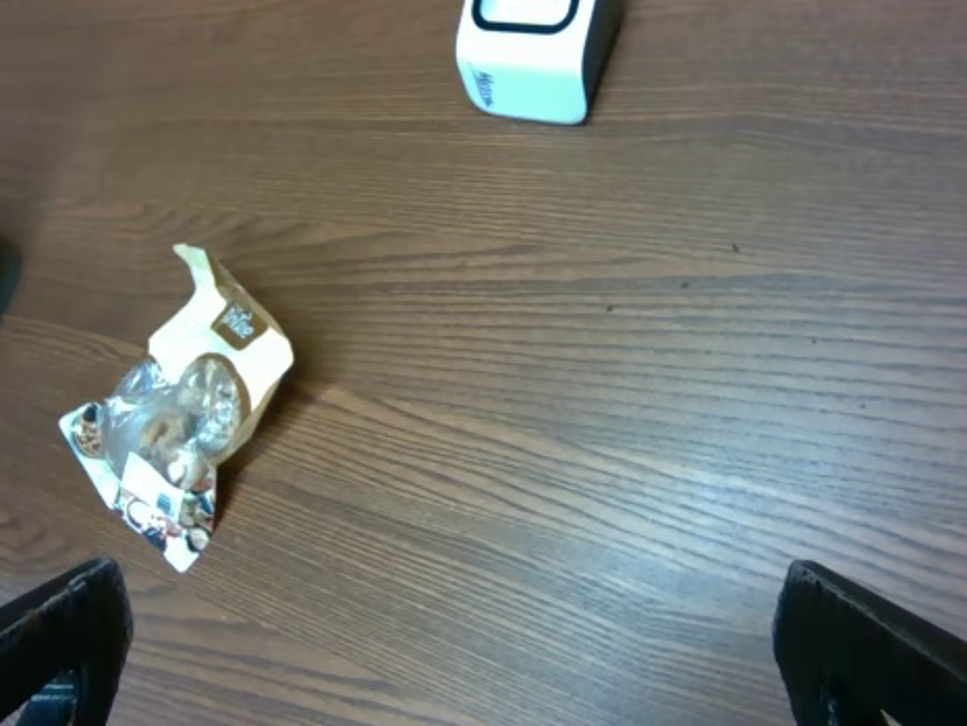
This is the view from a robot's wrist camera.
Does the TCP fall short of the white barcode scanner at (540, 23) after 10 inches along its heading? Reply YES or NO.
YES.
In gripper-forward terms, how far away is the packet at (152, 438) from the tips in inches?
That'd be 12.8 inches.
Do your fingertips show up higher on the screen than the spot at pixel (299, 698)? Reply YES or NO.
YES.
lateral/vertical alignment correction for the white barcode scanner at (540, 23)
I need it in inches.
Needs 2.1 inches to the right and 3.2 inches up to point at the white barcode scanner at (540, 23).
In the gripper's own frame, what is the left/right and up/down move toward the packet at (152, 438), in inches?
To center the packet at (152, 438) on the tool axis, the gripper moves 8.2 inches to the left and 7.0 inches down.
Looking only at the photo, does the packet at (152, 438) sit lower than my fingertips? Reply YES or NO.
NO.
